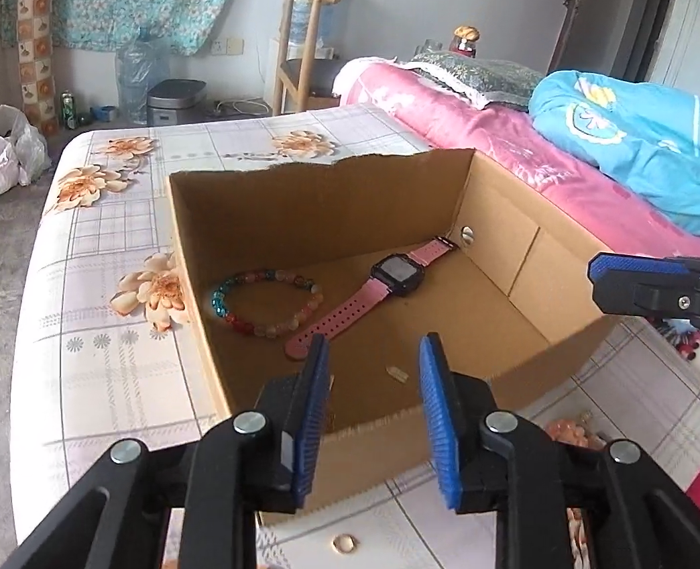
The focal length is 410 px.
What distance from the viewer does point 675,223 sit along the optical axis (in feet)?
1.899

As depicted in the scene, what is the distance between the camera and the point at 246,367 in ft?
0.978

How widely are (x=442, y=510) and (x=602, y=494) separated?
0.206 metres

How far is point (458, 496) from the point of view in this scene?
0.231 ft

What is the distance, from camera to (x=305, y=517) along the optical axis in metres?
0.225

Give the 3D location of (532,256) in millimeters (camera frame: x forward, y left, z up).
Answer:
(359, -171, 24)

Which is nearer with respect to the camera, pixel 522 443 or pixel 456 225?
pixel 522 443

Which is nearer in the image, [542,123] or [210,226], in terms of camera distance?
[210,226]

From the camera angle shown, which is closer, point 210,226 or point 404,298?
point 210,226

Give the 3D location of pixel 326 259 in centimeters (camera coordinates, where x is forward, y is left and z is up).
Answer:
(40.0, 2.3, 2.4)

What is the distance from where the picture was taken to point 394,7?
191.1 centimetres

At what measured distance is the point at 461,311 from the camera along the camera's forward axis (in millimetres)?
379

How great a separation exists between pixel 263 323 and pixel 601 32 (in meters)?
3.600

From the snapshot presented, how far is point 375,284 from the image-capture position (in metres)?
0.374

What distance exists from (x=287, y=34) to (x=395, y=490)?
1445 mm

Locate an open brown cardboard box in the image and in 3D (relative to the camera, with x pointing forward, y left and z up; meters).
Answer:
(320, 204), at (0.354, 0.026, 0.069)

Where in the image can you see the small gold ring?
[344,543]

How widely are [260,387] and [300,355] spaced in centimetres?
4.2

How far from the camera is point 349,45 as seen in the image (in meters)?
1.988
